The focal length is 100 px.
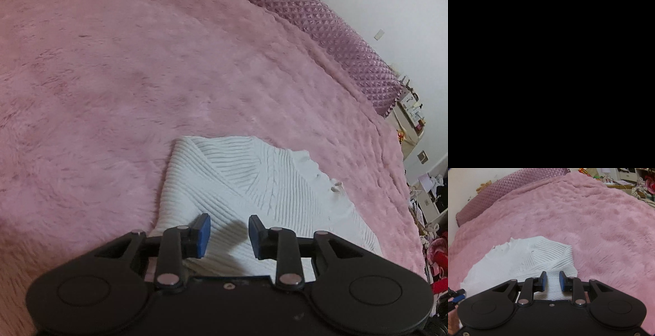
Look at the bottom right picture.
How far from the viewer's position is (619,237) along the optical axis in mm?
173

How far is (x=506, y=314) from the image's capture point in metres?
0.042

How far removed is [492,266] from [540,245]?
16.6 centimetres

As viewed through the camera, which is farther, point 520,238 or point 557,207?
point 557,207

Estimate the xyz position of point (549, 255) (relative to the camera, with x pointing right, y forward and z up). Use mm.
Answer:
(-6, 181, -6)

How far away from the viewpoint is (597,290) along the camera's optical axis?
6.9cm

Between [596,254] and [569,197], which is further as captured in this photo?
[569,197]

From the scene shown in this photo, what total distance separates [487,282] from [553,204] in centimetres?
50.2

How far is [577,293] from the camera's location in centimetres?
6.9

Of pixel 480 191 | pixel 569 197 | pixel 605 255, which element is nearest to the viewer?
pixel 605 255

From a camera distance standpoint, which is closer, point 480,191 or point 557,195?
point 557,195

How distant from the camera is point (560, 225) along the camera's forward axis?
29.5 centimetres

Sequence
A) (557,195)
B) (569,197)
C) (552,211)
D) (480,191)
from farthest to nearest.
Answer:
1. (480,191)
2. (557,195)
3. (569,197)
4. (552,211)

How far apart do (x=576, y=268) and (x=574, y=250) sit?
4.8 centimetres

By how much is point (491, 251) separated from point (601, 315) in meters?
0.401

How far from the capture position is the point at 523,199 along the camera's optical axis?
824 millimetres

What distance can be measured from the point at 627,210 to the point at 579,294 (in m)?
0.338

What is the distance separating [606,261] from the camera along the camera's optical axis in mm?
146

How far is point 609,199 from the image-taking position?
12.65 inches

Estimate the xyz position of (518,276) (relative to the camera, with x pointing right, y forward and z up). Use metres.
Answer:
(-0.066, 0.172, -0.047)

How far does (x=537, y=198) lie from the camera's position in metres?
0.729

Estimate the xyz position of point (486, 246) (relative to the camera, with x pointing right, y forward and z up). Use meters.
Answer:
(-0.314, 0.385, 0.024)

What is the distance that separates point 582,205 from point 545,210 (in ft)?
0.630
